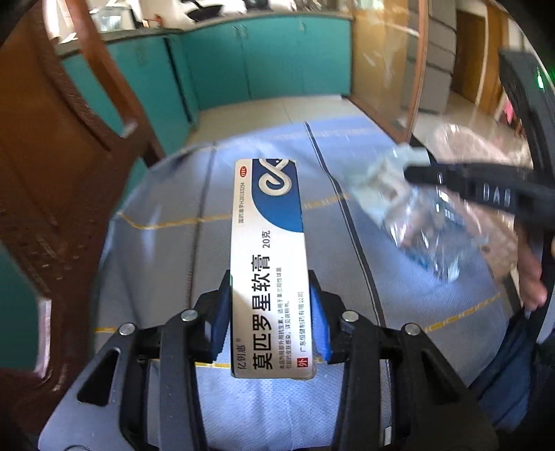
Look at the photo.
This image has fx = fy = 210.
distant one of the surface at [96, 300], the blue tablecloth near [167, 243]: blue tablecloth near [167, 243]
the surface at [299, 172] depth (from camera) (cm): 27
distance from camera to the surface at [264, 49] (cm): 119
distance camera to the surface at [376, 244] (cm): 19
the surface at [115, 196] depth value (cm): 18
